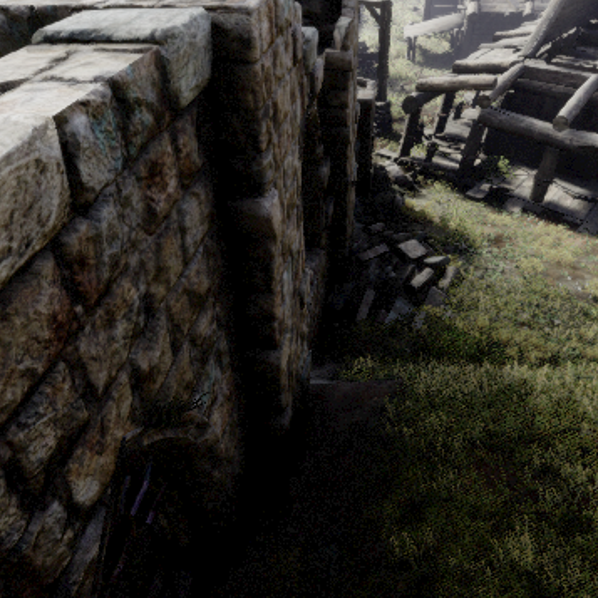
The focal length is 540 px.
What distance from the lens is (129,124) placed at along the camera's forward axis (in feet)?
8.44

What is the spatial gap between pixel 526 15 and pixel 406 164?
12.5m

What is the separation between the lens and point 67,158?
215 centimetres

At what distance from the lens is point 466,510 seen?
4.59m

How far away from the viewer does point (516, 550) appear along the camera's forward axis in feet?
13.7

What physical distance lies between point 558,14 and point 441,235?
8908mm

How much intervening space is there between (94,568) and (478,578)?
2.77 m

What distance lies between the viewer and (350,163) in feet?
32.9

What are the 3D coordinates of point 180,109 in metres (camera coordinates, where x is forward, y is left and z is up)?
(3.00, 0.69, 1.11)

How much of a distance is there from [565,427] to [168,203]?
417 cm

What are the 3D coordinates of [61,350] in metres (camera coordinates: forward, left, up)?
(2.33, 1.01, -0.20)

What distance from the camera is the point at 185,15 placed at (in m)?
2.94

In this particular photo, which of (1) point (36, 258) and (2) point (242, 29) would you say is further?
(2) point (242, 29)

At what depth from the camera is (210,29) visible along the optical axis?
10.4ft

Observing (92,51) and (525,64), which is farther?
(525,64)

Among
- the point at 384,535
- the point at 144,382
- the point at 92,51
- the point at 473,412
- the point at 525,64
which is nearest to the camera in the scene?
the point at 92,51

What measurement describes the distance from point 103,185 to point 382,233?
1124cm

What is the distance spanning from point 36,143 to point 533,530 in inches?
174

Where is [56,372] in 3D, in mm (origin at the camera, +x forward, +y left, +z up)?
(2325, 1019, -292)

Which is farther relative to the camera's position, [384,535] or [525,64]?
[525,64]

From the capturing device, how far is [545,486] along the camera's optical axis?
4.72 m

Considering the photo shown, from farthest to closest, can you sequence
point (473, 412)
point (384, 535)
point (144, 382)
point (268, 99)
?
point (473, 412)
point (384, 535)
point (268, 99)
point (144, 382)

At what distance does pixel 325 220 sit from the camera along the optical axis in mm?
9580
